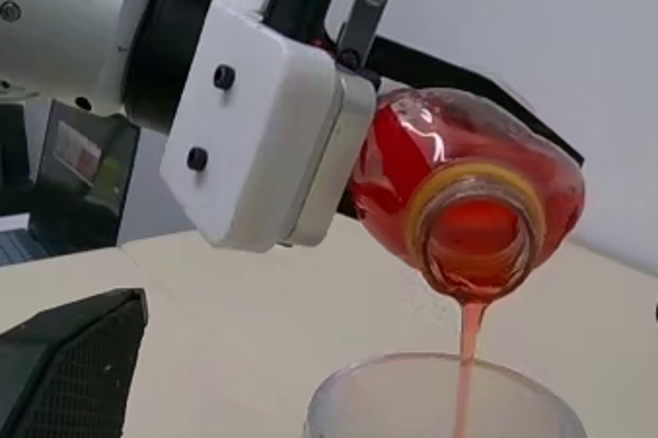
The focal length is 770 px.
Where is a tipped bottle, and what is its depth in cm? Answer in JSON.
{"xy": [464, 189], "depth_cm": 16.8}
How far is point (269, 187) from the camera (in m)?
0.168
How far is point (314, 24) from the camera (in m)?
0.178
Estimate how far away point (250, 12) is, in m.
0.177
